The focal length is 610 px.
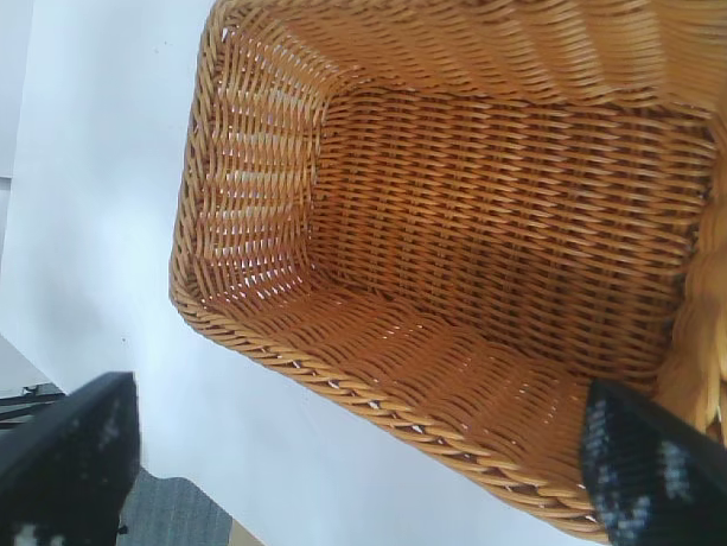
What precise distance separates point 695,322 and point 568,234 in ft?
0.26

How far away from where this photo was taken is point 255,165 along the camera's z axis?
0.36 m

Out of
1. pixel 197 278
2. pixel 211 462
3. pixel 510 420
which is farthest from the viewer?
pixel 211 462

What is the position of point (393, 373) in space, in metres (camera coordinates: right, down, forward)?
(0.014, 0.046, 0.283)

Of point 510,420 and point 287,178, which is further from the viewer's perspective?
point 287,178

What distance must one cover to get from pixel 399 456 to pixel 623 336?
145mm

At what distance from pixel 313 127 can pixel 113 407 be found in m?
0.29

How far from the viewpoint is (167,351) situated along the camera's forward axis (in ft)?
1.64

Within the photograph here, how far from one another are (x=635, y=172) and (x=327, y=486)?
256 mm

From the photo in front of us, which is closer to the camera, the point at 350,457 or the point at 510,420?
the point at 510,420

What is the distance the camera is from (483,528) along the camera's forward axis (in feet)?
1.05

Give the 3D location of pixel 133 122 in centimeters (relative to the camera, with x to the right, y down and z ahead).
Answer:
(-20.0, -13.1, 53.0)

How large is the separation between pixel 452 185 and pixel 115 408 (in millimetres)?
249

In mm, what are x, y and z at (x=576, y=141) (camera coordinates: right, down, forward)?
(102, -63, 290)

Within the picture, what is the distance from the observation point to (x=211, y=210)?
1.156 ft

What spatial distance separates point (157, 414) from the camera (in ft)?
1.66

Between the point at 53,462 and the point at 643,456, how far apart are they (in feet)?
0.30

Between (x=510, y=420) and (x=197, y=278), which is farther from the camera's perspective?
(x=197, y=278)

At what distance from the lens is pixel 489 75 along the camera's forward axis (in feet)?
0.96

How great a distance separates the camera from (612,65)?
252mm

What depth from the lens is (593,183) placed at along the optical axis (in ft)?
0.93

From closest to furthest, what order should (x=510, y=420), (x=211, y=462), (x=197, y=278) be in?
(x=510, y=420) → (x=197, y=278) → (x=211, y=462)

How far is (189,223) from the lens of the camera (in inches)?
13.60
